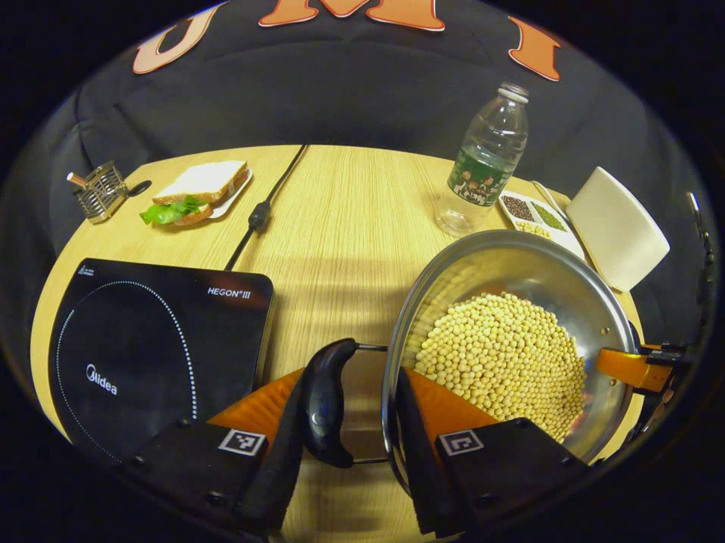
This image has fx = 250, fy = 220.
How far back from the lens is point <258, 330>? Point <258, 330> sits about 133 millimeters away.
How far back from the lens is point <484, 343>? Point <484, 343> sits about 174 millimeters away.
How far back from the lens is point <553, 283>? Point <553, 283> sits about 180 millimeters away.
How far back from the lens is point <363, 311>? Point <363, 311> sits about 198 millimeters away.
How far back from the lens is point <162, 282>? Point <162, 282> sits about 138 millimeters away.
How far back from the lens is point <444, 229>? Point <444, 229> sits about 273 millimeters away.
